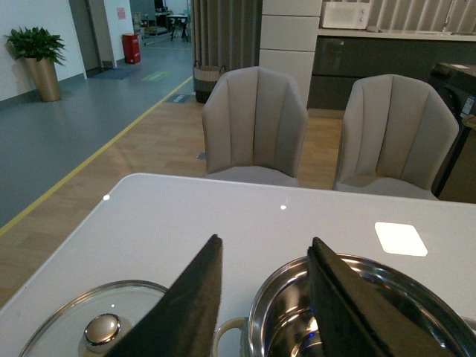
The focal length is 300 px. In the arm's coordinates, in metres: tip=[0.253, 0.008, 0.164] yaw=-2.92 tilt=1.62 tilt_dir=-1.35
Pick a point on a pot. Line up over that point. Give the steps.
Pot: at (404, 296)
Where the gripper would land: below the picture
Offset right in the picture ≈ 0.197 m
Offset up in the picture ≈ 0.172 m
Picture right, in the arm's axes = (cos(yaw), sin(yaw)) = (cos(-2.92), sin(-2.92)) = (-0.976, -0.220)
Picture up, in the arm's axes = (-sin(yaw), cos(yaw)) = (0.220, -0.976)
Move = offset right × picture right + offset up × picture up = 0.197 × (-0.976, -0.220) + 0.172 × (0.220, -0.976) = (-0.154, -0.211) m
Goal = tip + move = (0.253, 0.008) + (-0.154, -0.211) = (0.099, -0.203) m
Length of the move = √((-0.154)² + (-0.211)²) = 0.261 m
Lined up to begin with (within 0.02 m)? 0.261 ≥ 0.02, so no
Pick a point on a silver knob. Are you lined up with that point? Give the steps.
Silver knob: at (101, 329)
Where the gripper would land: below the picture
Offset right in the picture ≈ -0.177 m
Offset up in the picture ≈ 0.167 m
Picture right, in the arm's axes = (cos(yaw), sin(yaw)) = (cos(-2.92), sin(-2.92)) = (-0.976, -0.220)
Picture up, in the arm's axes = (-sin(yaw), cos(yaw)) = (0.220, -0.976)
Move = offset right × picture right + offset up × picture up = -0.177 × (-0.976, -0.220) + 0.167 × (0.220, -0.976) = (0.209, -0.124) m
Goal = tip + move = (0.253, 0.008) + (0.209, -0.124) = (0.462, -0.116) m
Length of the move = √(0.209² + (-0.124)²) = 0.243 m
Lined up (within 0.02 m)? 0.243 ≥ 0.02, so no
